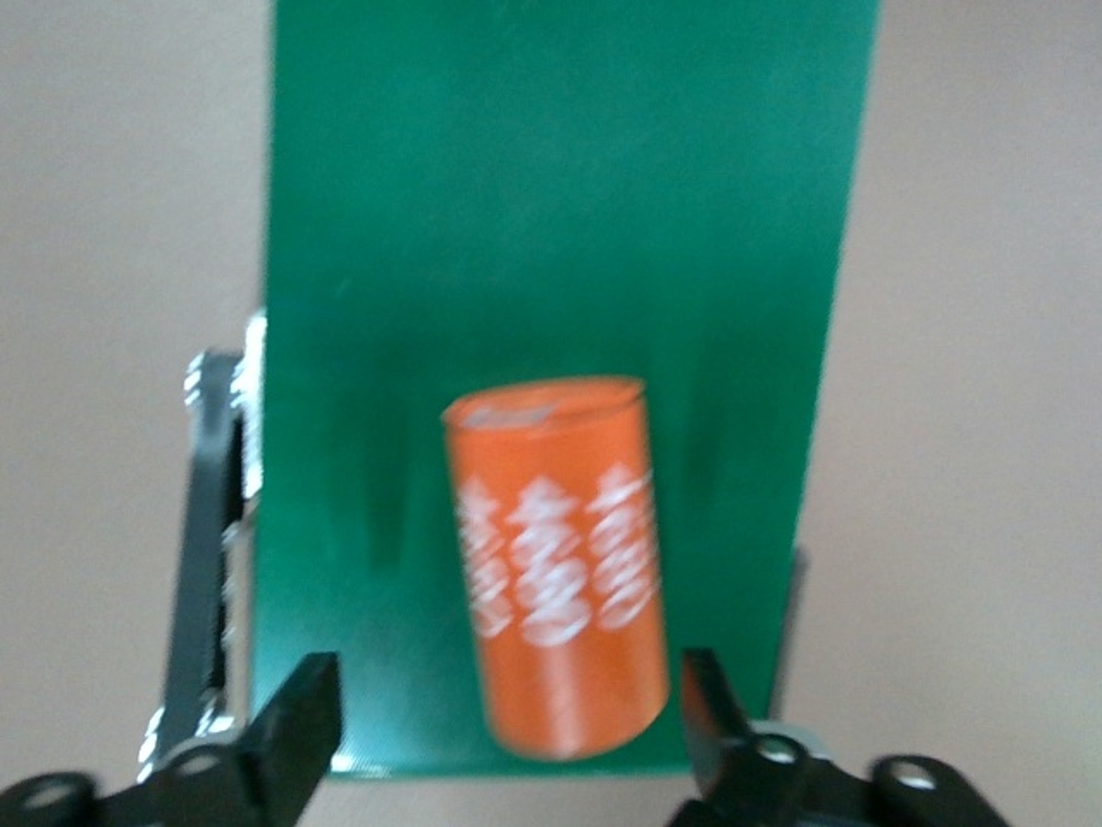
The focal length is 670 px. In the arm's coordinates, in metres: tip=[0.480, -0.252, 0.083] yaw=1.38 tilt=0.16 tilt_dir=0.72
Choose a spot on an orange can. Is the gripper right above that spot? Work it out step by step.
Orange can: pixel (548, 455)
Where the gripper would land: (514, 673)
Gap right in the image ≈ 0.008 m
Gap up in the image ≈ 0.060 m
Image right, in the arm's axes = (cos(yaw), sin(yaw)) = (cos(1.38), sin(1.38)) = (0.190, 0.982)
Image up, in the arm's axes = (-sin(yaw), cos(yaw)) = (-0.982, 0.190)
Move = gap right × image right + gap up × image up = 0.008 × (0.190, 0.982) + 0.060 × (-0.982, 0.190) = (-0.057, 0.019) m
New position = tip + move = (0.480, -0.252) + (-0.057, 0.019) = (0.423, -0.233) m
Length of the move = √((-0.057)² + 0.019²) = 0.060 m
Lined up (within 0.02 m)? 0.060 ≥ 0.02, so no
